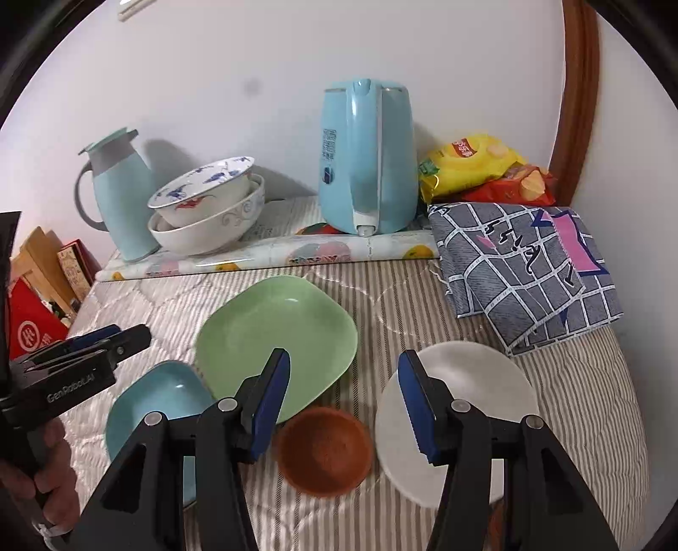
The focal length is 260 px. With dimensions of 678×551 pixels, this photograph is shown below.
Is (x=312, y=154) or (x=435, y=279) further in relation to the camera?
(x=312, y=154)

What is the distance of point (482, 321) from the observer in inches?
10.24

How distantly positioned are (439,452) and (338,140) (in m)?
0.311

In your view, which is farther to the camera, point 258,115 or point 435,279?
point 258,115

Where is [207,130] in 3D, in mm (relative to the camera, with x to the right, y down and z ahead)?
(-246, -284, 357)

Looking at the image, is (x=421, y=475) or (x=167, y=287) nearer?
(x=421, y=475)

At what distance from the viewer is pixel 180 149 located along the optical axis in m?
0.371

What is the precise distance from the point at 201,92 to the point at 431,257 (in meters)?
0.466

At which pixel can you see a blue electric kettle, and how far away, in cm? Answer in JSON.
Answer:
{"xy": [365, 161], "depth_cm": 22.6}

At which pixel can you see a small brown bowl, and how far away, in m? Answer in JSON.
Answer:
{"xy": [326, 454], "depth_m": 0.181}

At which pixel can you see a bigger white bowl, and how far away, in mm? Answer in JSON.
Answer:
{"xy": [206, 234], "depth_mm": 298}

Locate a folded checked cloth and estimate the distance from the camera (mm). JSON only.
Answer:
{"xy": [521, 267], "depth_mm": 252}

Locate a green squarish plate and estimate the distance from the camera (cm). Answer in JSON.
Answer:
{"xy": [276, 339], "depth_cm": 26.2}

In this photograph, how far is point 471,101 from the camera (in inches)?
13.00

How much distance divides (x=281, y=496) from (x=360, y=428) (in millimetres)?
93

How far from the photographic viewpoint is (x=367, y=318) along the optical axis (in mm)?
275

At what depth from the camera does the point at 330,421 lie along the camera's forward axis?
18.5 cm

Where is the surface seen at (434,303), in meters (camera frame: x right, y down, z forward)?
(0.100, 0.016, 0.282)

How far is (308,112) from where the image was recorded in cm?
35.7

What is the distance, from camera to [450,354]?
0.593ft

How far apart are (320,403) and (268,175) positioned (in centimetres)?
40.1

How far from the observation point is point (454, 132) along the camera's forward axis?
0.378 meters

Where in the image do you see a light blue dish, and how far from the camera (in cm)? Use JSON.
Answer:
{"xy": [157, 403], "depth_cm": 20.4}
